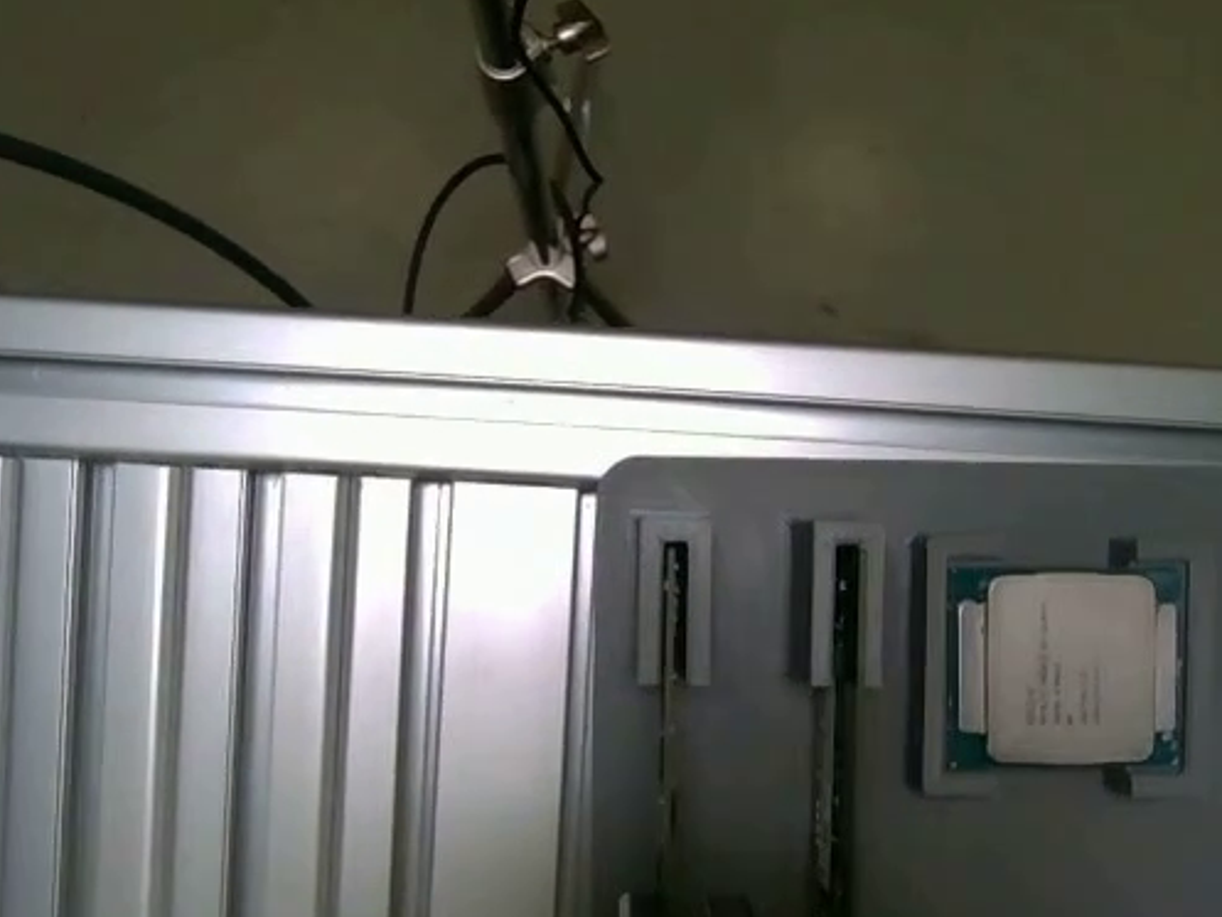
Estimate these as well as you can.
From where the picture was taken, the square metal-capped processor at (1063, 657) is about 8.3 in away.
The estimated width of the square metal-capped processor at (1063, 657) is 2.1 in.
